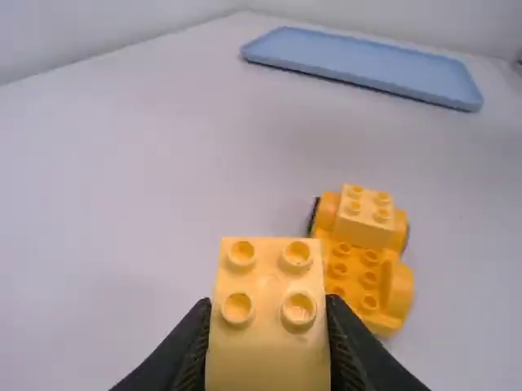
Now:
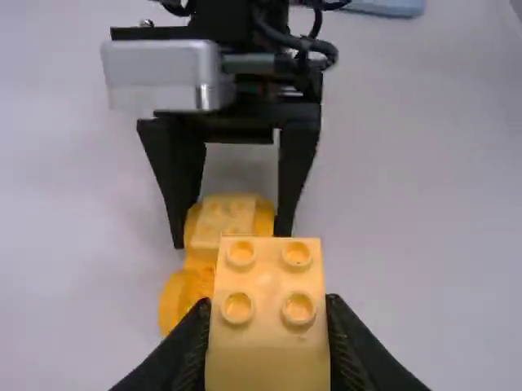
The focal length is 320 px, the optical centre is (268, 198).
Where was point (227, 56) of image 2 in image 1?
moved
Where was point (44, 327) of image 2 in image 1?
[120, 311]
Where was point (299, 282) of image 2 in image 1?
moved
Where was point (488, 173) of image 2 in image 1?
out of view
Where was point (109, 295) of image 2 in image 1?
[193, 291]
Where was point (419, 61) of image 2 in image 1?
[485, 143]
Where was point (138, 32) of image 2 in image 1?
moved
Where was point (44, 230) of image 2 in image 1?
[130, 219]
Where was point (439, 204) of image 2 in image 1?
out of view
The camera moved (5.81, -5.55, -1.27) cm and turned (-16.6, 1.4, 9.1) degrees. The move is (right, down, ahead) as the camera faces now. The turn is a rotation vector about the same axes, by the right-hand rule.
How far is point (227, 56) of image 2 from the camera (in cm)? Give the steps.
Match in image 1: it moved, so can't triangulate
Depth by eye ≈ 12.3 cm
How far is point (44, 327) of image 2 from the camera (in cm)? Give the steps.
Match in image 1: (120, 311)
Lens distortion: small
With the camera's turn undone = (120, 311) rotated by (16.6, -1.4, -9.1) degrees = (132, 236)
Disparity in y = 236 - 327 = -91 px
Pixels from centre = 236 - 198 = 38 px
Depth = (focal length × move down - pixels from centre × move ahead) / disparity = (320 × (-5.55) - 38 × (-1.27)) / (-91) = (-1776 - (-48.26)) / (-91) = -1727.74 / (-91) = 19.0 cm
